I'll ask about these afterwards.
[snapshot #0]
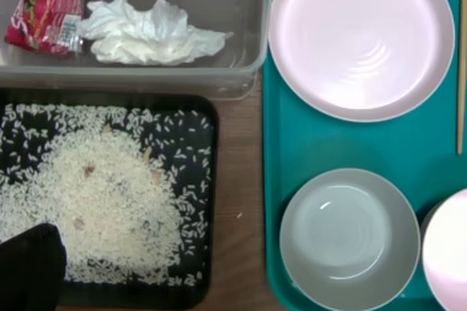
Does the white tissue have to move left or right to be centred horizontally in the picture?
right
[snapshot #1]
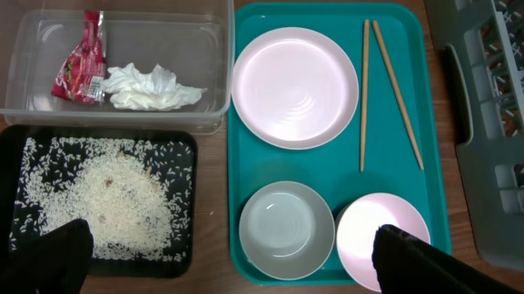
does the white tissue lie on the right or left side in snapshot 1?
left
